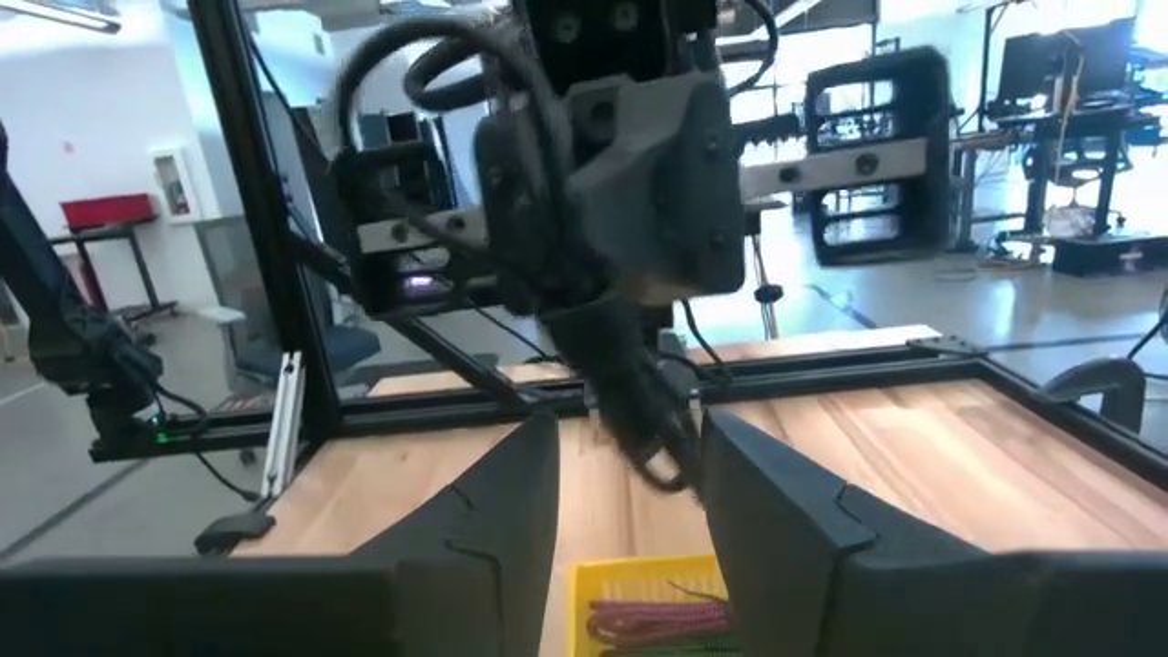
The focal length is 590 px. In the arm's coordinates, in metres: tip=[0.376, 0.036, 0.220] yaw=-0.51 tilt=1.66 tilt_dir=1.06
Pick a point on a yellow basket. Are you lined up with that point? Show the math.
Yellow basket: at (650, 612)
Where the gripper would land if it went straight down: below the image
Gap right in the image: about 0.008 m
Gap up in the image: about 0.155 m
Image right, in the arm's axes = (cos(yaw), sin(yaw)) = (cos(-0.51), sin(-0.51)) = (0.873, -0.488)
Image up, in the arm's axes = (-sin(yaw), cos(yaw)) = (0.488, 0.873)
Move = gap right * image right + gap up * image up = 0.008 * (0.873, -0.488) + 0.155 * (0.488, 0.873) = (0.083, 0.131) m
New position = tip + move = (0.376, 0.036) + (0.083, 0.131) = (0.459, 0.167) m
Distance to move = sqrt(0.083^2 + 0.131^2) = 0.155 m
Lined up (within 0.02 m)? 0.155 >= 0.02, so no
